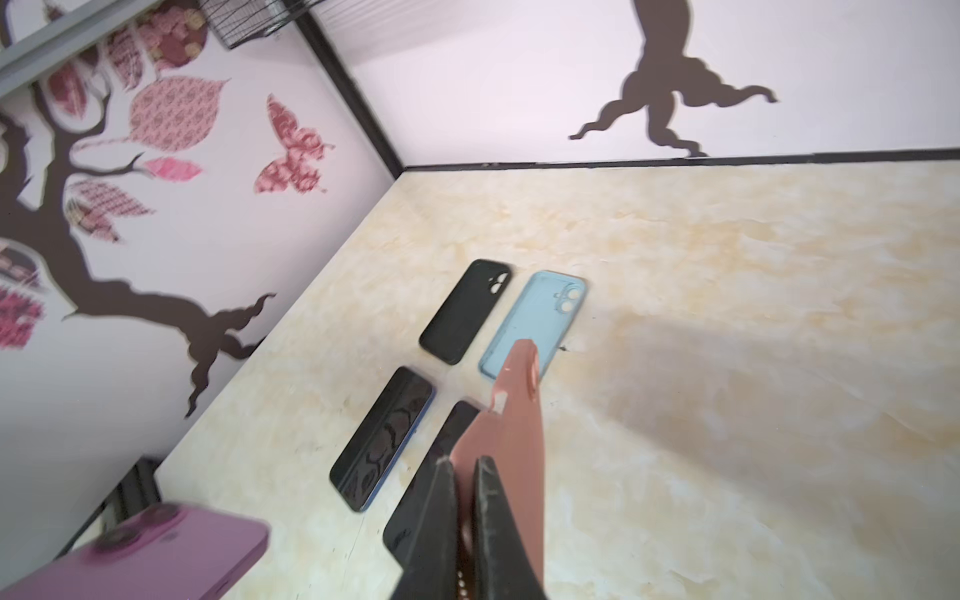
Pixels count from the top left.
How long is the phone case located at column 461, row 315 in reality?
15.2 centimeters
The phone case located at column 461, row 315 and the pink case located at column 195, row 548: distance?
33.3 centimeters
Between the phone case located at column 461, row 315 and the pink case located at column 195, row 548, what's closest to the camera?
the pink case
